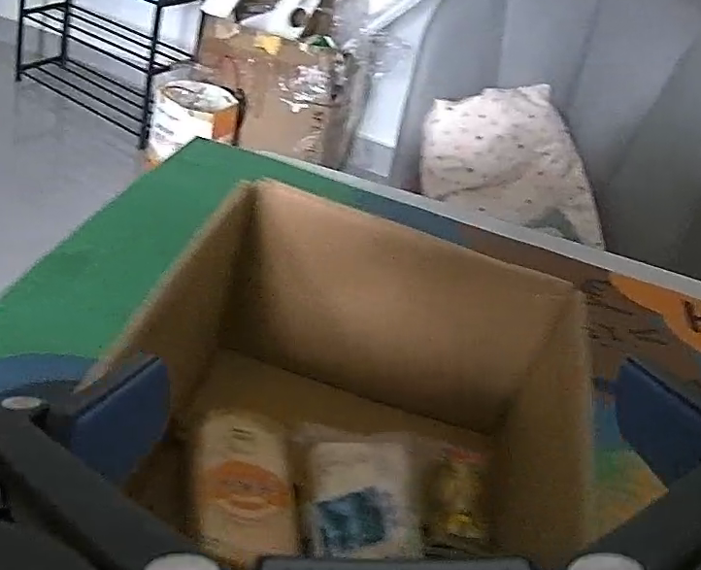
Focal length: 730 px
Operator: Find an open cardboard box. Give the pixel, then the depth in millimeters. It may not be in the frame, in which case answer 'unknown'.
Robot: 383,309, 337 millimetres
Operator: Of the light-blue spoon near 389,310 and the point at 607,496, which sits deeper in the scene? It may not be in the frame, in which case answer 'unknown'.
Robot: unknown
